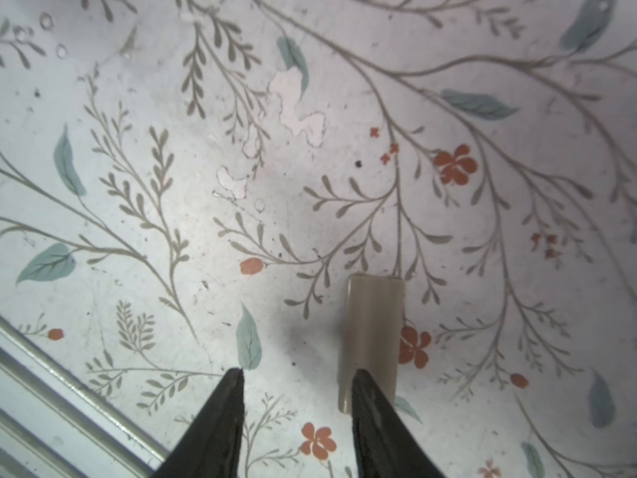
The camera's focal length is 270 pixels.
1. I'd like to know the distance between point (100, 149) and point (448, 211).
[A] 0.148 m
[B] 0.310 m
A
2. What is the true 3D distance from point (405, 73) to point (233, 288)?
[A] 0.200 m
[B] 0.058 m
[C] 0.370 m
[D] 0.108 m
D
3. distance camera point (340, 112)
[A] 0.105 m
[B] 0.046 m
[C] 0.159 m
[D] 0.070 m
A
